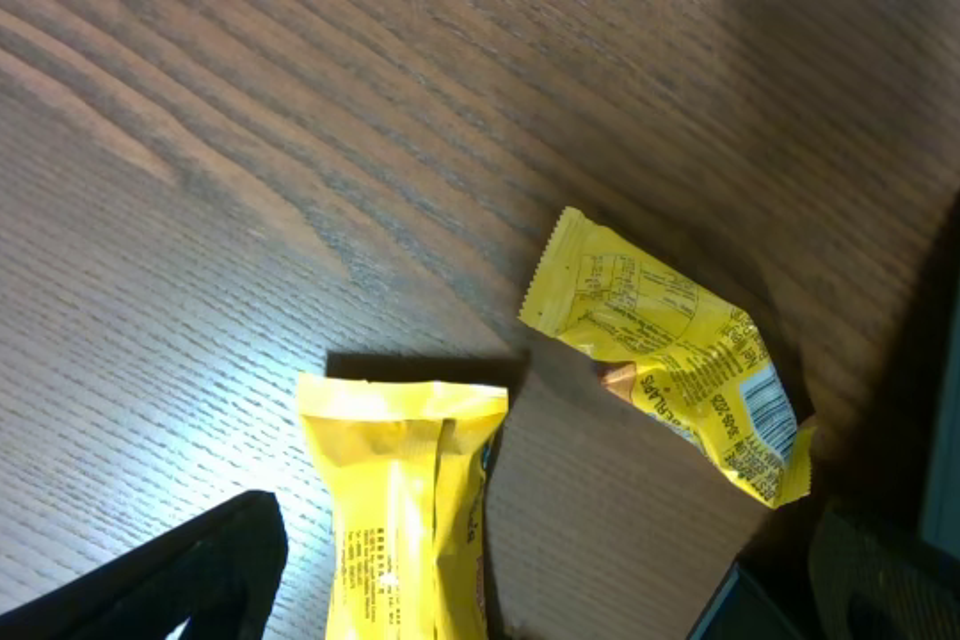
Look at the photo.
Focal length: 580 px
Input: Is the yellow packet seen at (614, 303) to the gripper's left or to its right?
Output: right
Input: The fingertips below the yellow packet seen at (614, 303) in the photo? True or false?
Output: true
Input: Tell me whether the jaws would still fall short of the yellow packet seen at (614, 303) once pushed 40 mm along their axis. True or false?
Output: true
